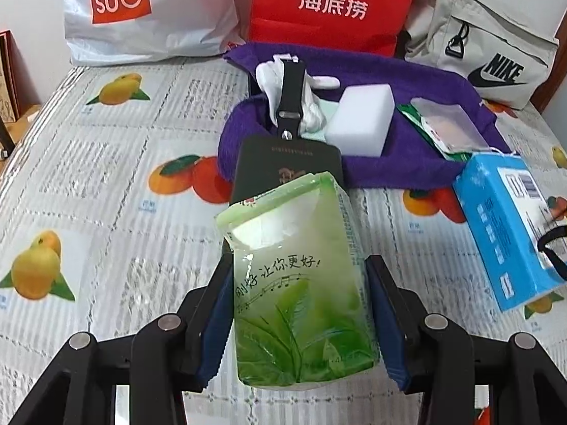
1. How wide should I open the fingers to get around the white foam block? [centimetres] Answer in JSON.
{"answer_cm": 5.3}
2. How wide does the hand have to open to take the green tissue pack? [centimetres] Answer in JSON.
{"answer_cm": 4.6}
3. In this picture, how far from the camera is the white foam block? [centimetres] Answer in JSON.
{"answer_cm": 27.9}
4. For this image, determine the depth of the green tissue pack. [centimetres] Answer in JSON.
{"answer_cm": 9.5}
